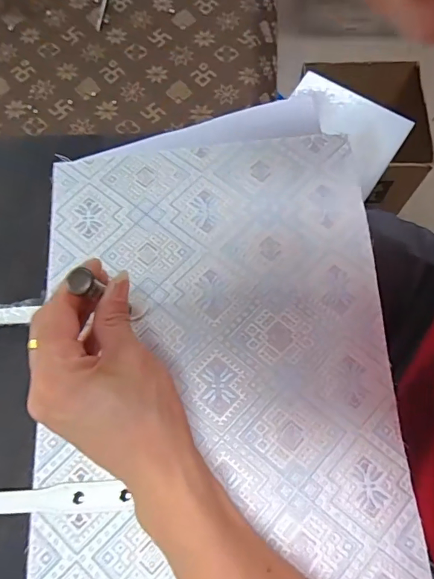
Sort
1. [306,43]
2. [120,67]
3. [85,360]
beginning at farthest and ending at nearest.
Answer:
1. [306,43]
2. [120,67]
3. [85,360]

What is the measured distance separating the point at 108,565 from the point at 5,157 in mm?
346

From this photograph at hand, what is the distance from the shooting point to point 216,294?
1.166 ft

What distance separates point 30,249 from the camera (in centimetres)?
37.9

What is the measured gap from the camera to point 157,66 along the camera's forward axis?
43.8cm

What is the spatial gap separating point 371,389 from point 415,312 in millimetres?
162

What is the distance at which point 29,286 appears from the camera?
0.37 m

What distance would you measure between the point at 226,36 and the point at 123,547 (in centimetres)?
46.1

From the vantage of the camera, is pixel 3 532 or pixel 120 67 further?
pixel 120 67

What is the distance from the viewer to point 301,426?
32.9 cm

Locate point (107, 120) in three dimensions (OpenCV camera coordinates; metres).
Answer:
(-0.106, -0.164, 0.424)

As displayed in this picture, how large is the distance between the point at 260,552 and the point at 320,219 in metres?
0.25

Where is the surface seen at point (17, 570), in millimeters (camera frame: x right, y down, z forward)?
(-134, 188, 305)

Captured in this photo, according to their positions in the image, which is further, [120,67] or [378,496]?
[120,67]

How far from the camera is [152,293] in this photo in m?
0.36

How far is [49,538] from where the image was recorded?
0.31 m

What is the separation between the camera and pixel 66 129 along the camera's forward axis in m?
0.42

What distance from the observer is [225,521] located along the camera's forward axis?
0.25 m

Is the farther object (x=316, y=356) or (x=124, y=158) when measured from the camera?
(x=124, y=158)

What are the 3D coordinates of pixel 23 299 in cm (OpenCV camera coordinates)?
(-15.7, 0.7, 36.2)

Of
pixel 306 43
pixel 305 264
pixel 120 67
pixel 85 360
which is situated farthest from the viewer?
pixel 306 43

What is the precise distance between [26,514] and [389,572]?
250mm

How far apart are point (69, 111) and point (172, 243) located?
0.594ft
